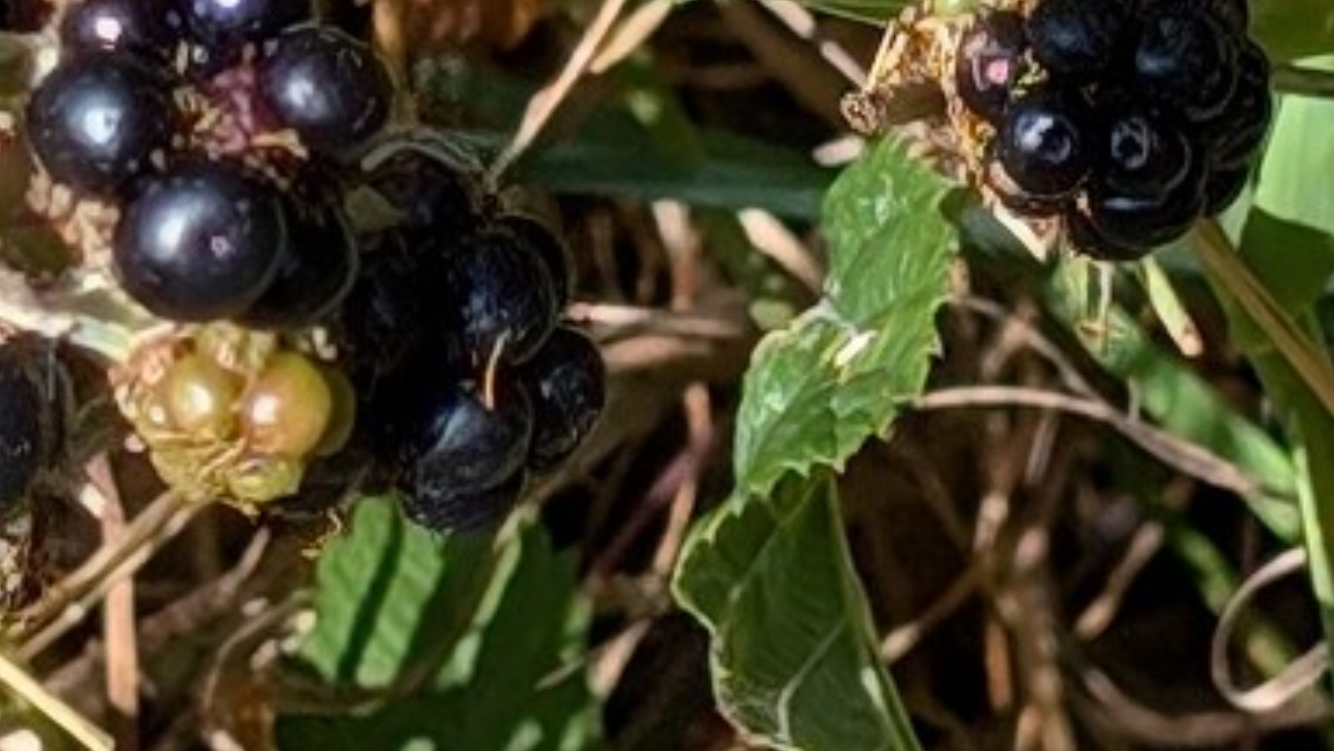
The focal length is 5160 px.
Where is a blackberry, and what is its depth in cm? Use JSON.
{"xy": [1113, 92], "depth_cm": 22.2}
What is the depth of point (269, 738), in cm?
30.8
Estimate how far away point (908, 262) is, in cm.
23.2
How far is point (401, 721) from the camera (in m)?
0.30
